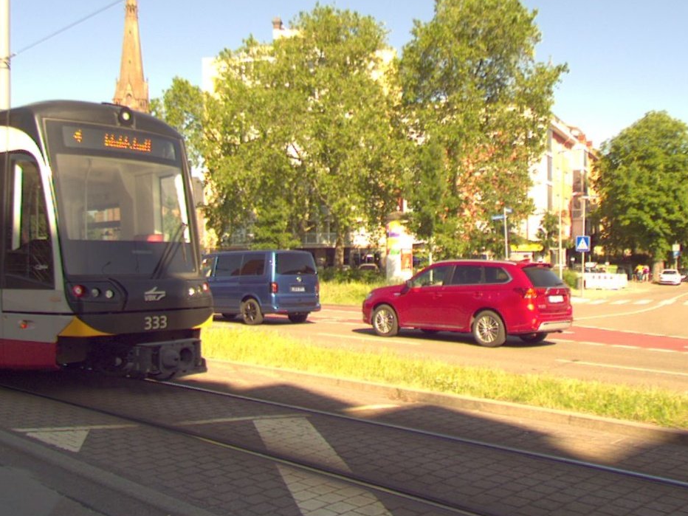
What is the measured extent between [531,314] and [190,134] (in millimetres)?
7439

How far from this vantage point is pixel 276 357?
10.0 metres

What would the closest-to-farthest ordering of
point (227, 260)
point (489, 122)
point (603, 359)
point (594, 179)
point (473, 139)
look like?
point (227, 260) → point (603, 359) → point (473, 139) → point (489, 122) → point (594, 179)

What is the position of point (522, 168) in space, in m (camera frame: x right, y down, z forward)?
(11.14, -5.46, 46.31)

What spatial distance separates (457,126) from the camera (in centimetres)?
4107

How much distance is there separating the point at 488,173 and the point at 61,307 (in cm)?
3911

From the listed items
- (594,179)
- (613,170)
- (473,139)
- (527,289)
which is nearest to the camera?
(527,289)

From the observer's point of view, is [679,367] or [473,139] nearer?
[679,367]

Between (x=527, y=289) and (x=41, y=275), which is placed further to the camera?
(x=527, y=289)

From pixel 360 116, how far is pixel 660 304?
23.2 m

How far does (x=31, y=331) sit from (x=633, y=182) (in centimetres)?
7066

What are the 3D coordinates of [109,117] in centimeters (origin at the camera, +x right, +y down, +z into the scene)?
(-258, -151, 805)

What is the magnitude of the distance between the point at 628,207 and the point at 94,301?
69.9m

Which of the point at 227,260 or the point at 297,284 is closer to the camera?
the point at 227,260

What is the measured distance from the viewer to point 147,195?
10.3 metres

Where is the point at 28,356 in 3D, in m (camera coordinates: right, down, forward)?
(-3.43, 1.04, 7.95)

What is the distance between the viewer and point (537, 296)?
538 inches

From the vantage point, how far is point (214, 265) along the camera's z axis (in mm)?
8741

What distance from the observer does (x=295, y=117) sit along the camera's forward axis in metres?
50.9

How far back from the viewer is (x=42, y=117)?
7.88 m

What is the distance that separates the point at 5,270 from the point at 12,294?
0.30 m

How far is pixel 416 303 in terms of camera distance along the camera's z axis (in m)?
15.4

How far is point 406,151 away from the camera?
160 ft
